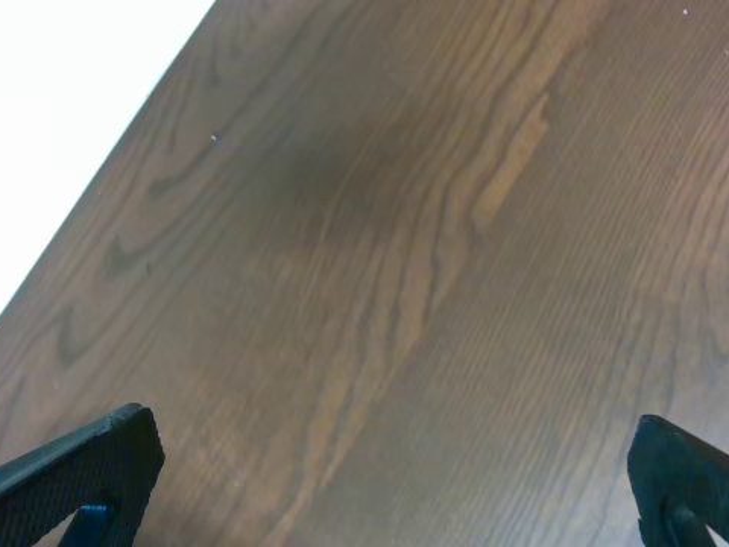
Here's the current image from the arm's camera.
Of the spot at pixel x=359, y=122 and the spot at pixel x=684, y=208, which has the smaller depth? Closer: the spot at pixel x=684, y=208
Can you tell me whether the spot at pixel x=148, y=172 or the spot at pixel x=56, y=502 is closer to the camera? The spot at pixel x=56, y=502 is closer to the camera.
Quick check: how far is the spot at pixel x=148, y=172 from the spot at pixel x=555, y=294? Give it in m. Round it. Estimated: 0.38 meters.
Which one is more in the foreground, the spot at pixel x=555, y=294 or the spot at pixel x=646, y=496? Should be the spot at pixel x=646, y=496.
Work out how far the spot at pixel x=421, y=99 is from the camera's viewpoint. Give it in m. Round it. That's 0.41 meters.
Between the spot at pixel x=684, y=208 and the spot at pixel x=421, y=99, how far is it? Give it in m. Round it. I get 0.22 meters.
What's the as-the-crow-flies distance from the spot at pixel x=359, y=122 to the spot at pixel x=646, y=496? Give it in m. Round it. 0.38 meters or so.
